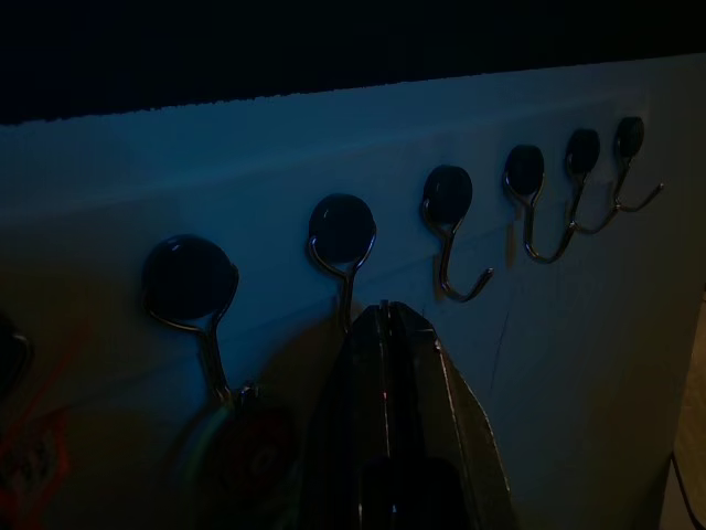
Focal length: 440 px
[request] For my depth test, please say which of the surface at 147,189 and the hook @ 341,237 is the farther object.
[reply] hook @ 341,237
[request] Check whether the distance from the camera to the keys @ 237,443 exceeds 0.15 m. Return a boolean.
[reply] False
